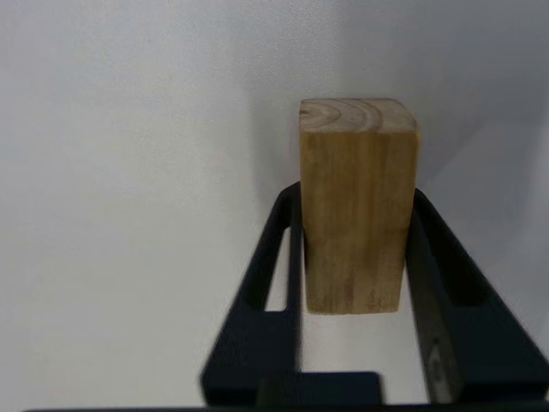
1. how long is the light wooden block at (358, 206) actually, not in the image
No need to be exact. Reply in plain English.
The overall length of the light wooden block at (358, 206) works out to 6 cm.
2. how wide would u say the light wooden block at (358, 206) is
No need to be exact. Reply in plain English.
Measured across, the light wooden block at (358, 206) comes to 3 cm.
